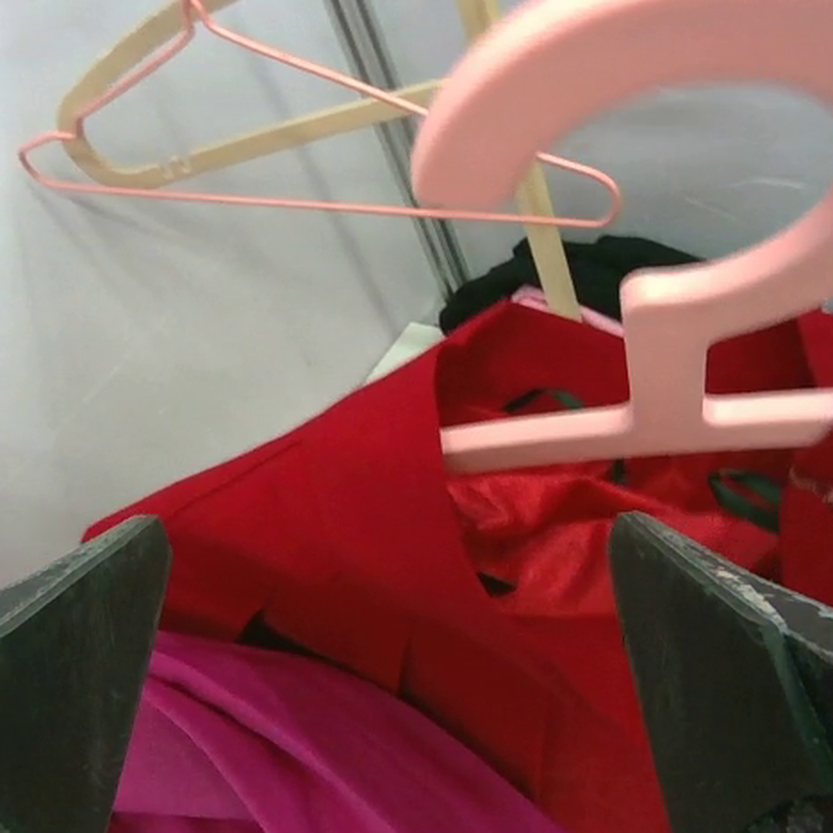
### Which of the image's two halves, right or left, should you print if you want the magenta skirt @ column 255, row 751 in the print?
left

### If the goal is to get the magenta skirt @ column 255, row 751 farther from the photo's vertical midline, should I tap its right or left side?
right

